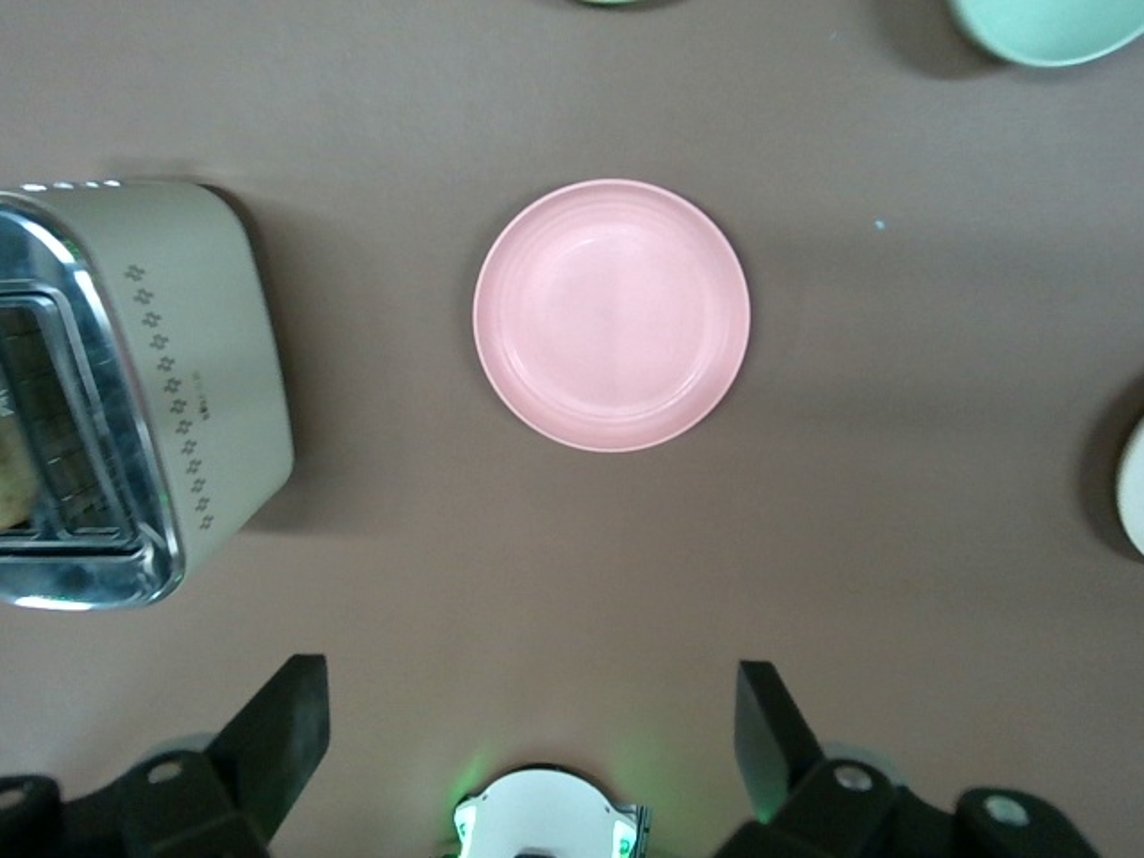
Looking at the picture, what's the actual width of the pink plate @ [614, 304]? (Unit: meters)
0.201
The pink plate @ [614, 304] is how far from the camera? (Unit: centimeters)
51.5
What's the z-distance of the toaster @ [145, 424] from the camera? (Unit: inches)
15.3
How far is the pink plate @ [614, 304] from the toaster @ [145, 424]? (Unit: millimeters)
313
